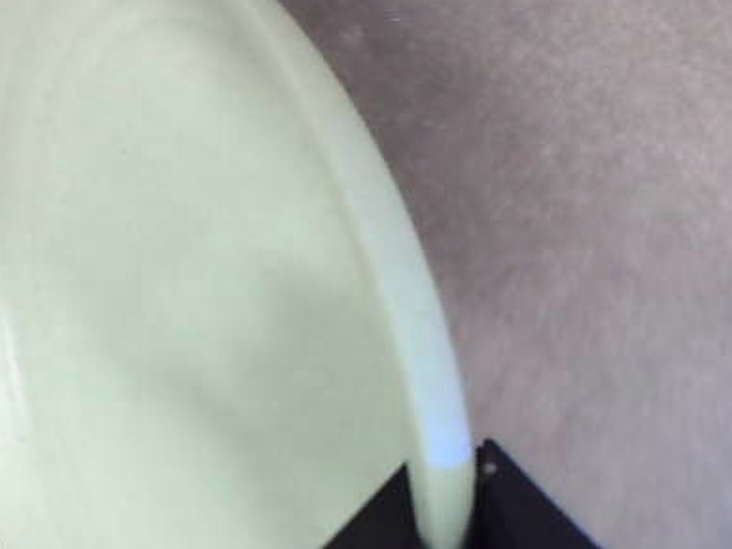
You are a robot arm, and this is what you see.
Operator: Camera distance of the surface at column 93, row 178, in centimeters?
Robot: 20.3
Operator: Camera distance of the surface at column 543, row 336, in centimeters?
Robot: 26.3
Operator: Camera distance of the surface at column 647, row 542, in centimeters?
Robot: 24.9
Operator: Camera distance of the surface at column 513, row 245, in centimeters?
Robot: 26.9
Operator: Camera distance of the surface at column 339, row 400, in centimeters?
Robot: 15.7
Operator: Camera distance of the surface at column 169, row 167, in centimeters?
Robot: 18.0
